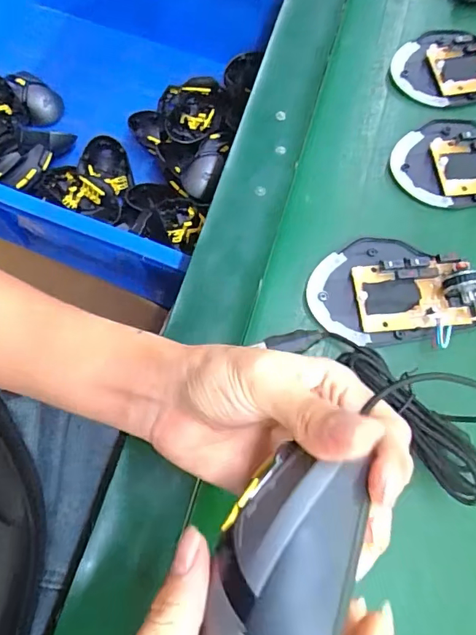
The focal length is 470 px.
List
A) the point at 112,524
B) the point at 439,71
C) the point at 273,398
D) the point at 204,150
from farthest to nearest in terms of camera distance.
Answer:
the point at 204,150
the point at 439,71
the point at 112,524
the point at 273,398

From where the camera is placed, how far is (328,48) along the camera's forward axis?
37.7 cm

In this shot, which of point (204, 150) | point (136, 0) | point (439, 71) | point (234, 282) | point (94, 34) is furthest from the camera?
point (94, 34)

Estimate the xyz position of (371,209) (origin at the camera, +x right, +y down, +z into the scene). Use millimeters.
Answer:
(94, -78, 343)

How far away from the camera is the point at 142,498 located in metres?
0.28

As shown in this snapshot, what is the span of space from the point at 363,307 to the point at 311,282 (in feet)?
0.12

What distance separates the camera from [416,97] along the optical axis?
369 mm

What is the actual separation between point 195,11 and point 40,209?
427 mm

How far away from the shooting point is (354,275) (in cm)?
32.0

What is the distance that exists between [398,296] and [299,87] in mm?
180

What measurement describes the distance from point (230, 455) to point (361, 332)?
126mm

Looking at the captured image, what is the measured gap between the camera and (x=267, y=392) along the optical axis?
201mm

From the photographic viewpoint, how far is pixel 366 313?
0.32 metres

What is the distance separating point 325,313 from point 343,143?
134 millimetres

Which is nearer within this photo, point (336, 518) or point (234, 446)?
point (336, 518)

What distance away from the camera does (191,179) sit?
0.61 m

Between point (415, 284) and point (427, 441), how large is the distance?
9.9cm

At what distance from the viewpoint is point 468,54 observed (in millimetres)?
372

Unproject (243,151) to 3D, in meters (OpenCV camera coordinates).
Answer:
(0.003, -0.124, 0.345)

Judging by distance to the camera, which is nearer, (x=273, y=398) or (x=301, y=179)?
(x=273, y=398)

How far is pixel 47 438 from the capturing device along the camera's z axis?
1.153 ft

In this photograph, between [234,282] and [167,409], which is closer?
[167,409]

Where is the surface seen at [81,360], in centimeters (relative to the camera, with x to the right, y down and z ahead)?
(-8.7, 2.3, 25.9)
